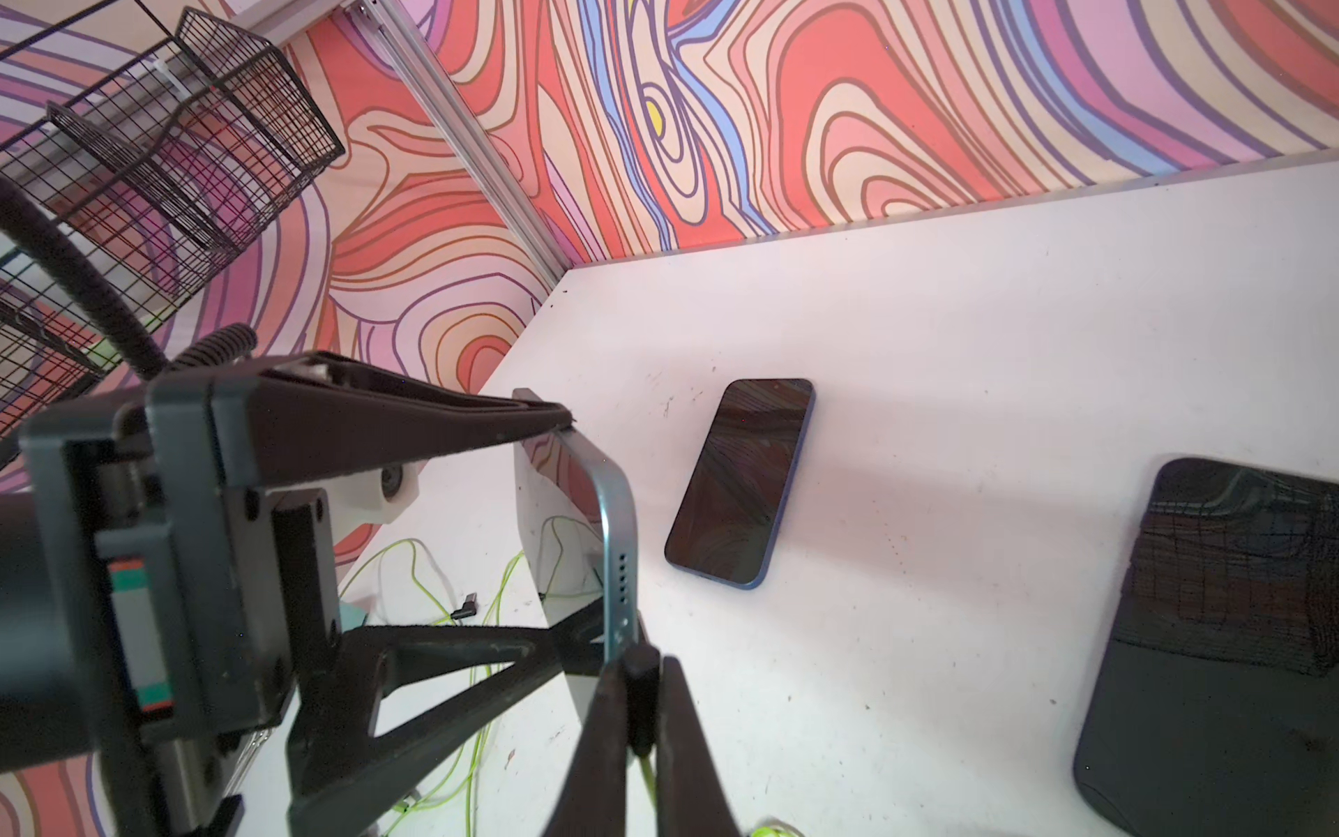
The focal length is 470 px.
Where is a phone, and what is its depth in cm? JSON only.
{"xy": [722, 533], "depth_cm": 30.6}
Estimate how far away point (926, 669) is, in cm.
21.9
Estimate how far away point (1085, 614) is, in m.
0.20
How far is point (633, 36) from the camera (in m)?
0.45
